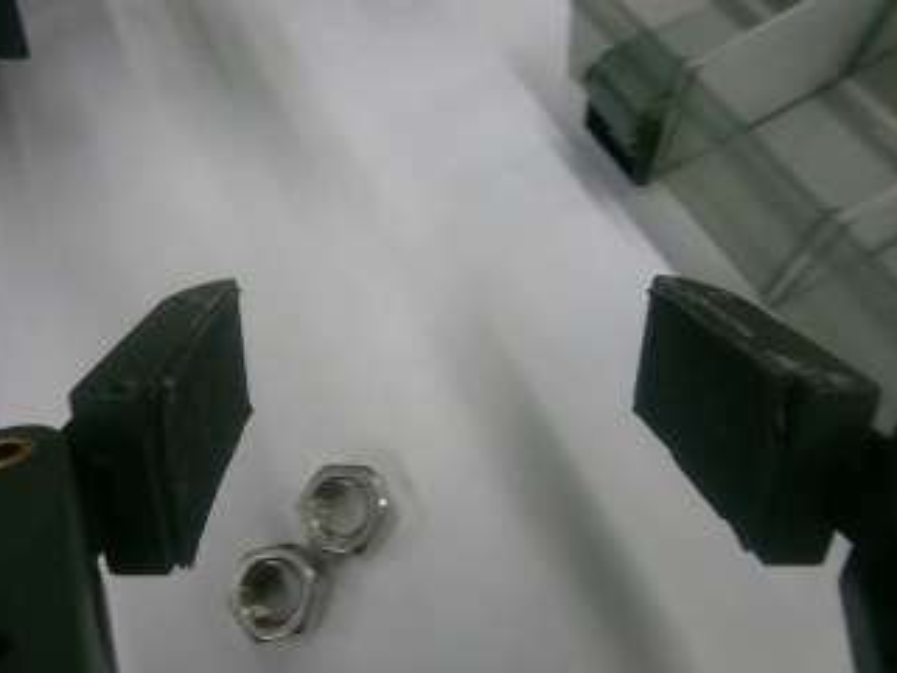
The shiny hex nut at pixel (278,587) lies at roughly 15.1 cm from the camera.
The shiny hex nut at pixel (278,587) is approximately 2.3 cm in width.
